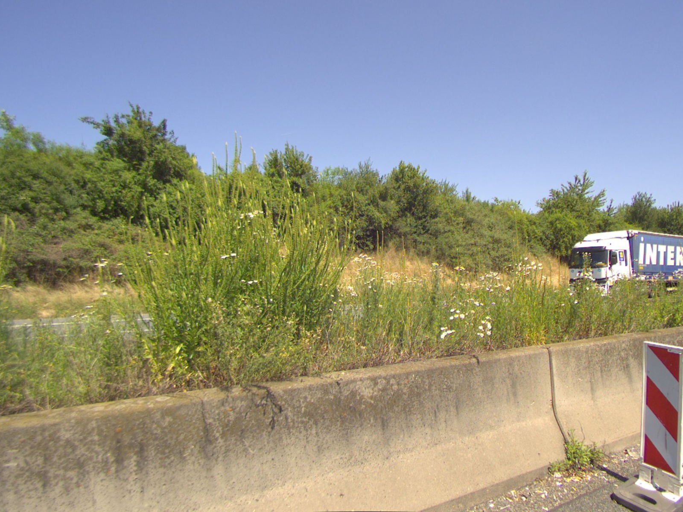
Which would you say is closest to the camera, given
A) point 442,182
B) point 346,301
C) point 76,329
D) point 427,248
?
point 346,301

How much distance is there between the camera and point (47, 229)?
831 inches

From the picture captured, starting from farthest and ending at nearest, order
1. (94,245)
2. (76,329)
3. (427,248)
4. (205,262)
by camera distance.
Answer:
1. (427,248)
2. (94,245)
3. (76,329)
4. (205,262)

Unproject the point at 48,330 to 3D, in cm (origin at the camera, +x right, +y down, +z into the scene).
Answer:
(-731, 181, 1102)

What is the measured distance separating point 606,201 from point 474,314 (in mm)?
50424

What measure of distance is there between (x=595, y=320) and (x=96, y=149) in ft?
92.8

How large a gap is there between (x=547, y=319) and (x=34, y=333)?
37.7 ft

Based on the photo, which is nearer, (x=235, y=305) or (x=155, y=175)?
(x=235, y=305)

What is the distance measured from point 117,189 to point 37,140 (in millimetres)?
6210

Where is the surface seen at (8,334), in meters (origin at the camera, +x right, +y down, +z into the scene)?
(-7.75, 1.77, 10.34)

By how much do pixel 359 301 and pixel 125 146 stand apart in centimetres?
2634

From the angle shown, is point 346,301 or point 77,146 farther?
point 77,146

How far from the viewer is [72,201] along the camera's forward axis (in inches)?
934

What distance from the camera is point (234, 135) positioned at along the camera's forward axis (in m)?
3.16

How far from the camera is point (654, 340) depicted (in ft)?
13.0

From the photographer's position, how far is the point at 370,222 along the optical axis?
3145 cm

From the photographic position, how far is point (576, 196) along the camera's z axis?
154ft

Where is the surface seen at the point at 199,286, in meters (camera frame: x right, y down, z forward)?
(-0.81, 0.17, 2.49)

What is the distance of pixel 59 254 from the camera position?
20291 mm

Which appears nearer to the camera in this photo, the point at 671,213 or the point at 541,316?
the point at 541,316

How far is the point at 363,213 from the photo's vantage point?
3154 centimetres

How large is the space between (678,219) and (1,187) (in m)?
68.9

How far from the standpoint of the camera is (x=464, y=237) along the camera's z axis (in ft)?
109
